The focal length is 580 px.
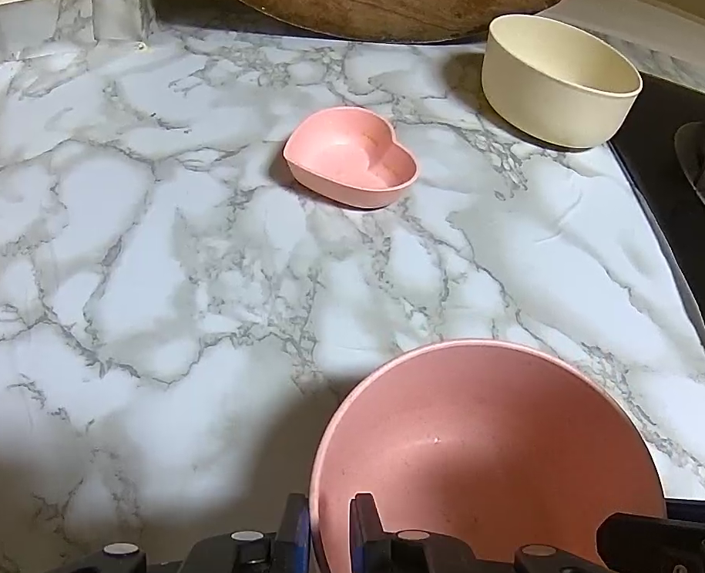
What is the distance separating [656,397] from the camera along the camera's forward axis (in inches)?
9.85

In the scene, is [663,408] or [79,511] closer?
[79,511]

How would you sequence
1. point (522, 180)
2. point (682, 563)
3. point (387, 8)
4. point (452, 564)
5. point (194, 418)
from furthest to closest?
point (387, 8)
point (522, 180)
point (194, 418)
point (682, 563)
point (452, 564)

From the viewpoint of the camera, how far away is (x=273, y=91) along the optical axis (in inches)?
14.61

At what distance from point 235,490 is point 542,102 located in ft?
0.95

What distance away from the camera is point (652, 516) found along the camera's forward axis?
0.490 ft

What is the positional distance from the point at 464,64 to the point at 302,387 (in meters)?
0.32

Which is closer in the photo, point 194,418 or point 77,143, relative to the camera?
point 194,418

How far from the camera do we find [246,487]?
0.20 meters

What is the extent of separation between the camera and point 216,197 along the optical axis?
297 mm

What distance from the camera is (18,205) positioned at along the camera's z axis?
11.07 inches

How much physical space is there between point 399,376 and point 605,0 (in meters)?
0.53

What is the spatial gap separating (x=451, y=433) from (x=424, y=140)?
21.3cm

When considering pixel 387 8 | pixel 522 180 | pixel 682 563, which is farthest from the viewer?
pixel 387 8

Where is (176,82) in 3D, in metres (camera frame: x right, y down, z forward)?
(-0.119, -0.143, 0.369)

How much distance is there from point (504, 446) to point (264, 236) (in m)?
0.15

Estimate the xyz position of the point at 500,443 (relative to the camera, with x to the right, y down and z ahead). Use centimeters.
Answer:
(5.2, 5.4, 19.2)

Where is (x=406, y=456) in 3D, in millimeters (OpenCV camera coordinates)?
(18, 57, 188)

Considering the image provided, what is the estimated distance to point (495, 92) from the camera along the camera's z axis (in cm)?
36.4

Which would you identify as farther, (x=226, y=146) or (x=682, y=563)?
(x=226, y=146)

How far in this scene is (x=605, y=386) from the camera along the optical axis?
0.822ft

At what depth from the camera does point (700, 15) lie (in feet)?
1.68

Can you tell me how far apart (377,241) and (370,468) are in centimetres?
13.6
